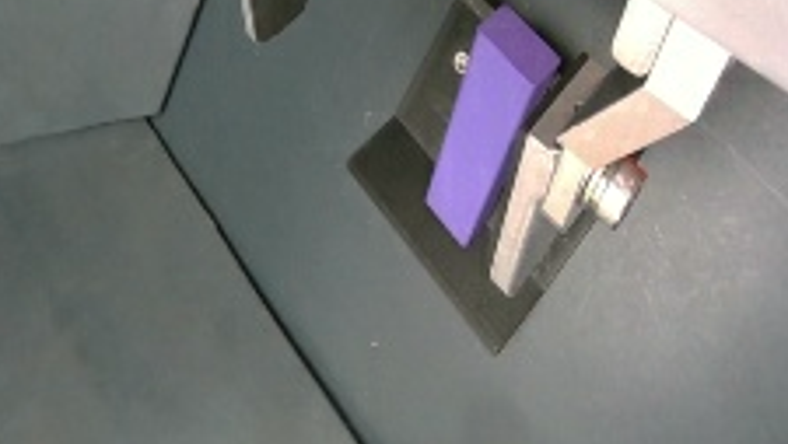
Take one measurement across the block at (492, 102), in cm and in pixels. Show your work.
Actual size ~ 9.8 cm
Edges: (439, 217), (527, 27)
Size in the image = sqrt((527 - 439)**2 + (217 - 27)**2) = 209 px
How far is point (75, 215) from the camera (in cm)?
43.5
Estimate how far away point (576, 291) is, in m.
0.301
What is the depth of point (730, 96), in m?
0.257
